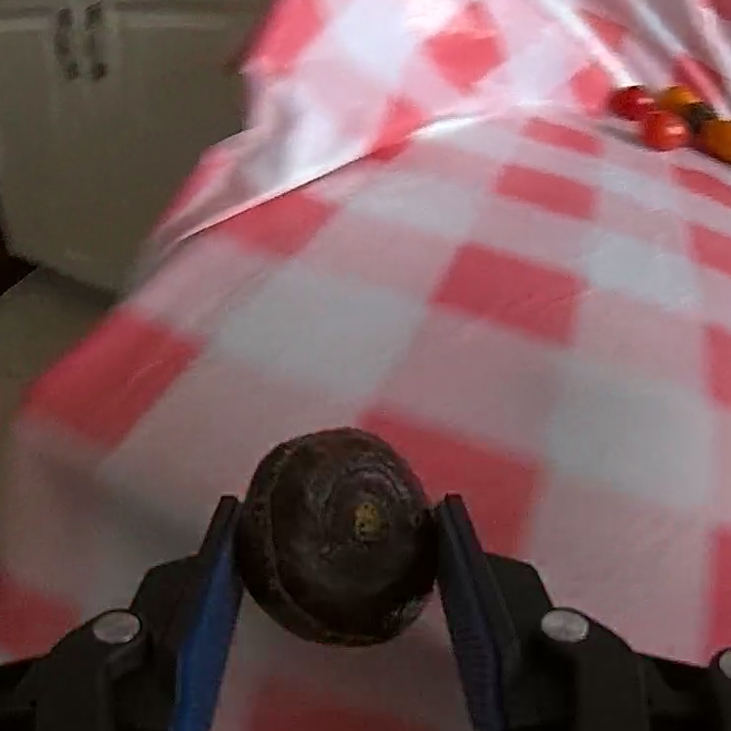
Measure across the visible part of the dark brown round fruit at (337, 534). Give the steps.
Real size ≈ 4.1 cm
Endpoints: (337, 428), (337, 646)
Size in pixels = 646 - 428 = 218 px
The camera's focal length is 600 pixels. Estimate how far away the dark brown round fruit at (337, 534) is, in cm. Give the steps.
Depth = focal length × real size / size in pixels = 600 × 4.1 / 218 = 11.3 cm
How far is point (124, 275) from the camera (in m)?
1.154
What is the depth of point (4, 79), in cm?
95.0
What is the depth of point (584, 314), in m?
0.228
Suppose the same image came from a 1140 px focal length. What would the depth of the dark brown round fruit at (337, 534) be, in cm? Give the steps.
Depth = focal length × real size / size in pixels = 1140 × 4.1 / 218 = 21.4 cm
